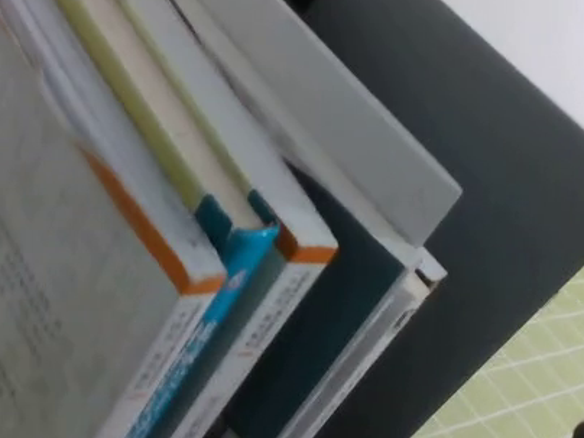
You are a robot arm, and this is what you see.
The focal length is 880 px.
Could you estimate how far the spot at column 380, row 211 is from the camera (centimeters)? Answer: 33.2cm
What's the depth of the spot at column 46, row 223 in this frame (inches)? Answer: 11.4in
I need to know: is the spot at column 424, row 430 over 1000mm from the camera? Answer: No
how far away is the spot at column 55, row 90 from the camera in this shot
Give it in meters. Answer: 0.279m
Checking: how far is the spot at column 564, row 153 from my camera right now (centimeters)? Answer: 40.4cm
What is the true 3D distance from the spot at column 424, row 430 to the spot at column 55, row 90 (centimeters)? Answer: 48.1cm
